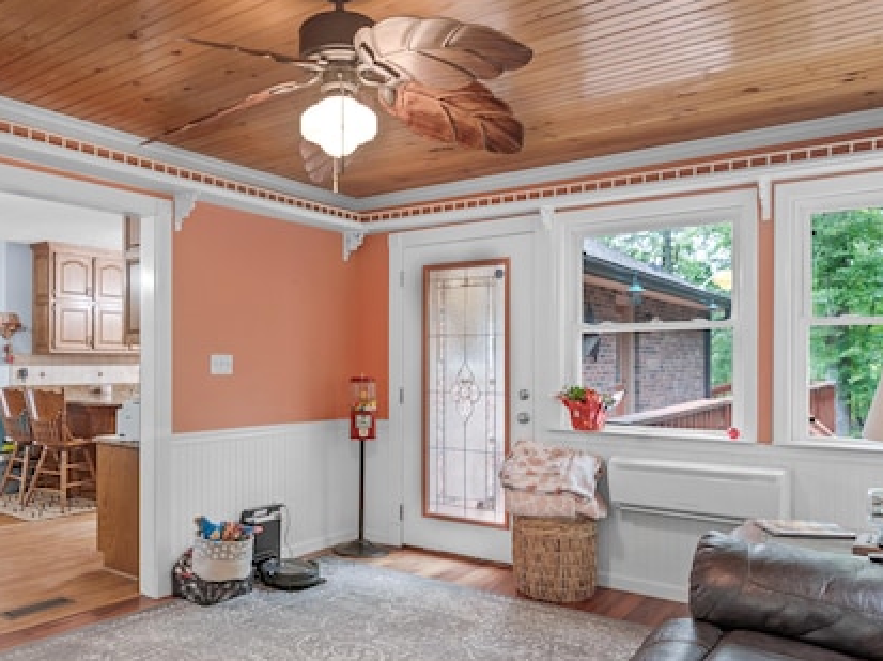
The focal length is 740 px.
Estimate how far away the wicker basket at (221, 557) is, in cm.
399.8
